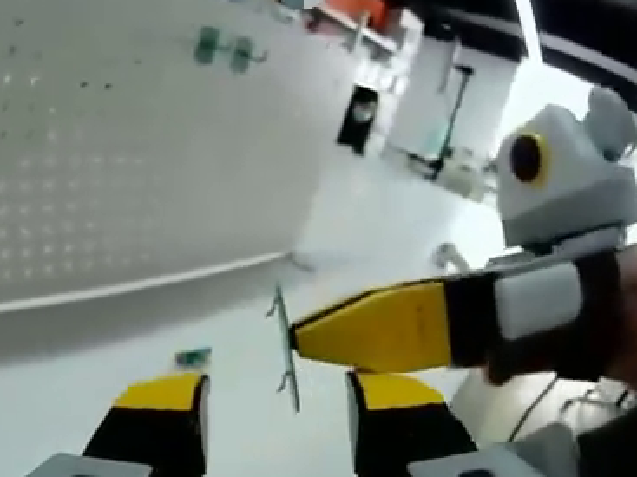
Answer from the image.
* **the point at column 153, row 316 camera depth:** 40.9 cm
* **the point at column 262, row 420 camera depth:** 33.5 cm
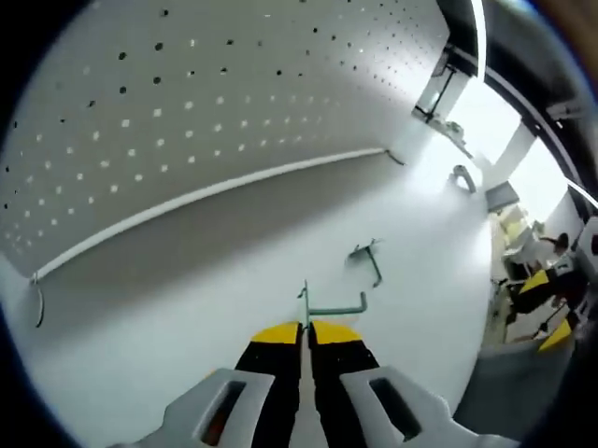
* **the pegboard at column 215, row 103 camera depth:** 12.4 cm
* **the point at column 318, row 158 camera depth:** 28.1 cm
